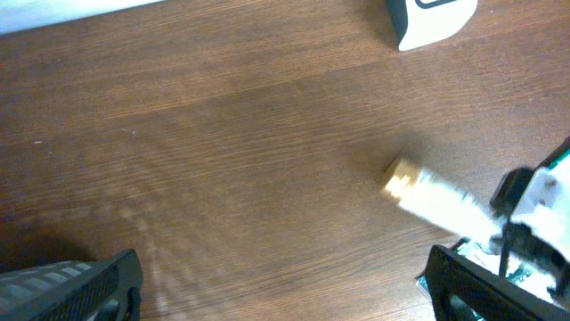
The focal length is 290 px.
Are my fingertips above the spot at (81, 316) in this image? yes
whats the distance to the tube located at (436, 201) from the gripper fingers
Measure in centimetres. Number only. 32.6
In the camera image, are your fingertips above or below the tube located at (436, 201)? below
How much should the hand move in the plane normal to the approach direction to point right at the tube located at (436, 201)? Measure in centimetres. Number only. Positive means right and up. 18.9, -13.1
